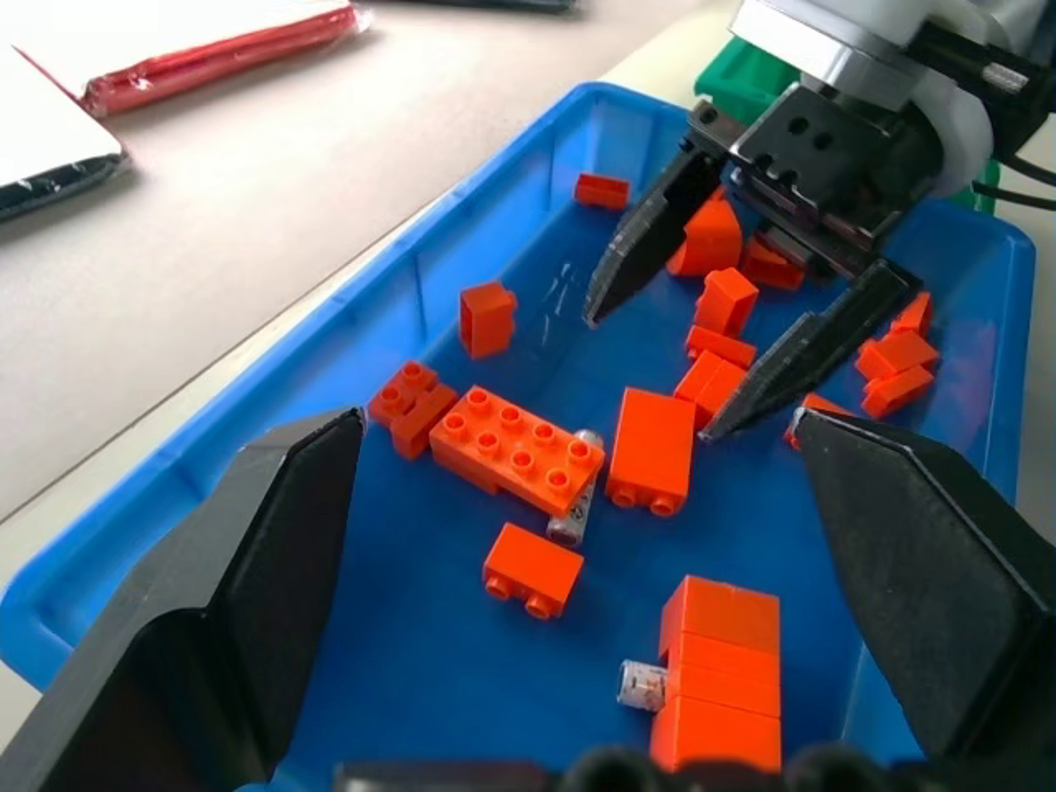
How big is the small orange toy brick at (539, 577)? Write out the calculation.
Actual size: about 2.8 cm
Edges: (488, 554), (569, 591)
Size in the image = sqrt((569 - 488)^2 + (591 - 554)^2) = 89 px
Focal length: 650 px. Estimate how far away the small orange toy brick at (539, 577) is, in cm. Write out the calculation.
Depth = focal length * actual size / size in the image = 650 * 2.8 / 89 = 20.4 cm
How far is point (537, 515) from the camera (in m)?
0.230
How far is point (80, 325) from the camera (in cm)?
26.9
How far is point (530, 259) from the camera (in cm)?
31.6
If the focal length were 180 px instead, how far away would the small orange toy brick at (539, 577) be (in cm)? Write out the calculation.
Depth = focal length * actual size / size in the image = 180 * 2.8 / 89 = 5.7 cm
